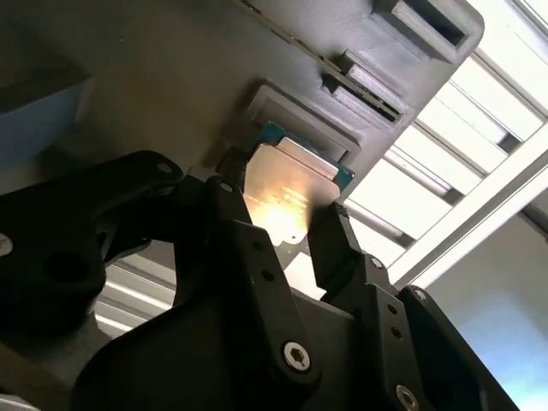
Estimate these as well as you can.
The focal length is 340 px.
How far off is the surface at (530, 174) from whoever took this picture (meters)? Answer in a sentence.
I'd say 0.194 m.
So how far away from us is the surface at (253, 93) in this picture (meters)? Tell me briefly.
Estimated at 0.162 m.
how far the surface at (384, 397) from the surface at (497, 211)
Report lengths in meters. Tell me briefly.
Estimated: 0.187 m.
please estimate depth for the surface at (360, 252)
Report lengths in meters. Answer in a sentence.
It's roughly 0.128 m from the lens.
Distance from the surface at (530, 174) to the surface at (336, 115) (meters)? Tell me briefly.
0.123 m or so.
